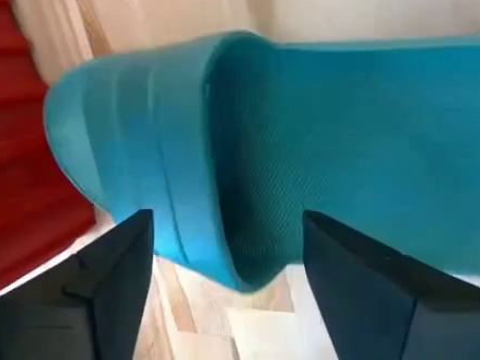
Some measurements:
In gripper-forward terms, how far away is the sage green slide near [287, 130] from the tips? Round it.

0.05 metres.

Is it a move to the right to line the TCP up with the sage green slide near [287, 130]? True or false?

True.

